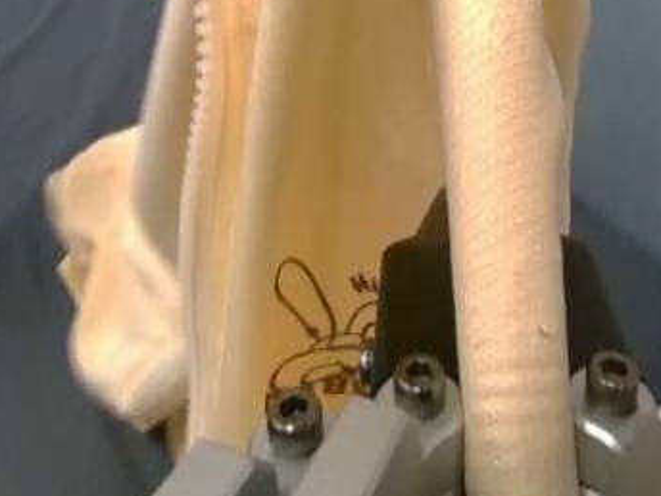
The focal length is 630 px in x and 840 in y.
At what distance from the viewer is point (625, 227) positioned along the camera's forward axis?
2.433 ft

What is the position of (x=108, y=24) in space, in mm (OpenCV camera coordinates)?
(-260, -200, 775)

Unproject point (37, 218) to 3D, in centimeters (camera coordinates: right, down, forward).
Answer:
(-29.0, -2.3, 66.5)

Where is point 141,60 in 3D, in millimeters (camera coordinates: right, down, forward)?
(-216, -163, 752)

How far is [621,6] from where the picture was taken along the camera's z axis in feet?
1.949

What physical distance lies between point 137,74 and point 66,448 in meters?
0.317

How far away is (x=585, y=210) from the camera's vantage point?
75.2cm

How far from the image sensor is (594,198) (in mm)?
748

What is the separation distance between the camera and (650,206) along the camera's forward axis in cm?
69.8

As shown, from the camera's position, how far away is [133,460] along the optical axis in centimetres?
57.9

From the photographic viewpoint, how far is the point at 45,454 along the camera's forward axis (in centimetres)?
60.7

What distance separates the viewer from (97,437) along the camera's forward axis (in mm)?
599

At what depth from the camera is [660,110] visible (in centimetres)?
62.7
